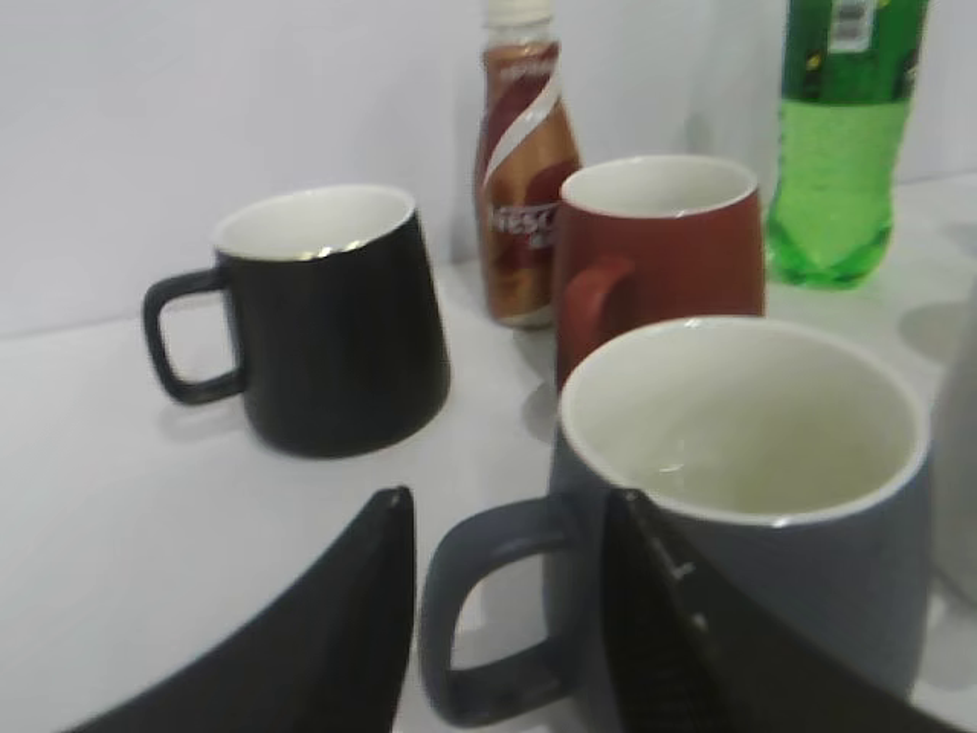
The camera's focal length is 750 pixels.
closer_to_gripper the bottle at (852, 49) vs the cup at (321, 271) = the cup
